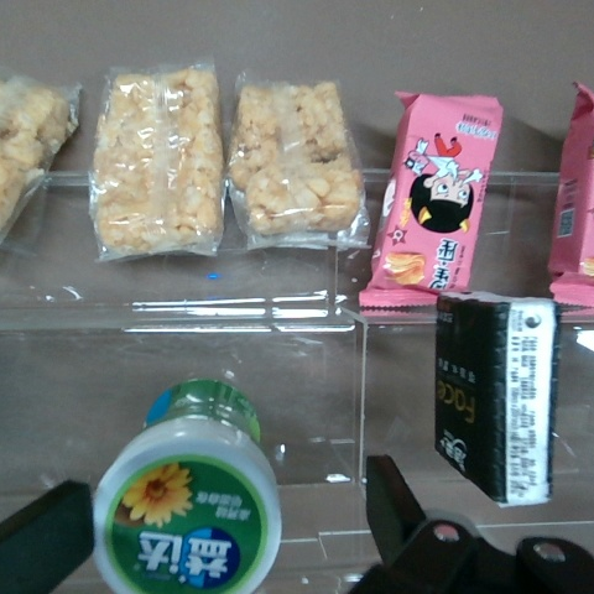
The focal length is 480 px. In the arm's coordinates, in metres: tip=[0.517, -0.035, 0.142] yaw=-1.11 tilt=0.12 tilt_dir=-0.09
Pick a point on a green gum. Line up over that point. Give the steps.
Green gum: pixel (187, 510)
Where the gripper would land: (231, 461)
Offset right in the picture ≈ -0.013 m
Offset up in the picture ≈ -0.006 m
Picture right, in the arm's axes = (cos(yaw), sin(yaw)) = (cos(-1.11), sin(-1.11)) = (0.445, -0.896)
Picture up, in the arm's axes = (-sin(yaw), cos(yaw)) = (0.896, 0.445)
Move = offset right · picture right + offset up · picture up = -0.013 · (0.445, -0.896) + (-0.006) · (0.896, 0.445) = (-0.011, 0.009) m
Goal = tip + move = (0.517, -0.035) + (-0.011, 0.009) = (0.506, -0.026) m
Length of the move = √((-0.011)² + 0.009²) = 0.014 m
Lined up already (within 0.02 m)? 0.014 < 0.02, so yes
